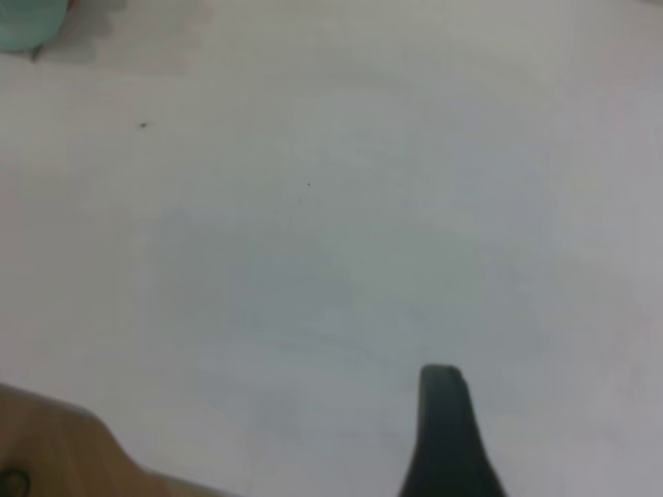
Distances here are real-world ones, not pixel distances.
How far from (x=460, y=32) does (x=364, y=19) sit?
99mm

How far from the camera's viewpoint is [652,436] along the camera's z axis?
17.35 inches

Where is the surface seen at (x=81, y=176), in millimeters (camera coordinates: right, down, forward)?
(-205, -65, 532)

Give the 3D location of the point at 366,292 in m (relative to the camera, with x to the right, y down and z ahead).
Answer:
(0.031, 0.030, 0.488)

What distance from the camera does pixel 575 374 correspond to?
462mm

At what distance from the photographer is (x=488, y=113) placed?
593mm

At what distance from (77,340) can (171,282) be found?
7.8 centimetres

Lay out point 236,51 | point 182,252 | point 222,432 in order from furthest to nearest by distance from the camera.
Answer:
point 236,51
point 182,252
point 222,432

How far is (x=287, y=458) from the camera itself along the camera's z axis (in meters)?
0.42

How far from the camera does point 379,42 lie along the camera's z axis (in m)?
0.64

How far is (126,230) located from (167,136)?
10.2 centimetres

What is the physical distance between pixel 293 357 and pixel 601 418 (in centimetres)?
22.0

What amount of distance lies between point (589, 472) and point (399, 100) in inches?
13.94

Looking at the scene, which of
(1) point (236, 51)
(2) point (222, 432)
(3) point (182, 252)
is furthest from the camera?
(1) point (236, 51)

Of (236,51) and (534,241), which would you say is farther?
(236,51)

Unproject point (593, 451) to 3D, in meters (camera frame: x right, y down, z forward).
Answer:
(0.182, 0.135, 0.433)

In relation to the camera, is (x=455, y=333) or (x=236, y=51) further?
(x=236, y=51)

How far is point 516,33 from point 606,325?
32.8 cm

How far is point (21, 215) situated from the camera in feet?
1.67

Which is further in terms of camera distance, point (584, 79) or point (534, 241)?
point (584, 79)

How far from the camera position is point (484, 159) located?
1.849 ft

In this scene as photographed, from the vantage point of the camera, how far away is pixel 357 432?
0.43 metres

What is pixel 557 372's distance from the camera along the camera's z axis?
462 millimetres
